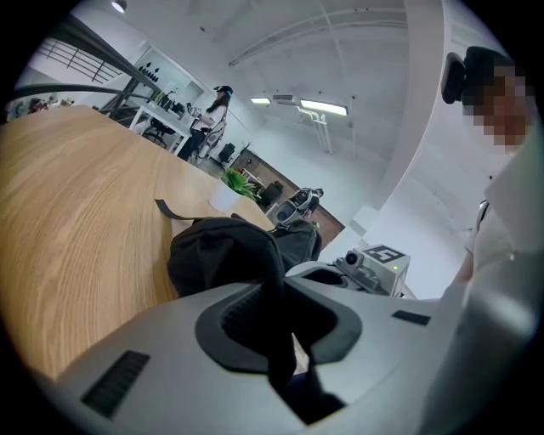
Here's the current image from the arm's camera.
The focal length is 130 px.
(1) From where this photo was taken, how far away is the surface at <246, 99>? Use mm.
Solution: 4091mm
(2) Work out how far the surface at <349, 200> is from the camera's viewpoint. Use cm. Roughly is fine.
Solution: 282cm
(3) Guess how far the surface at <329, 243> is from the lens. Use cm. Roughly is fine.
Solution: 287cm
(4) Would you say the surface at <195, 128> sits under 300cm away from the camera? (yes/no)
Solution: yes
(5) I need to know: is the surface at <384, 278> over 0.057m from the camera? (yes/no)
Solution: yes
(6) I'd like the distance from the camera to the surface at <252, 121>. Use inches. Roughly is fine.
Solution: 192in
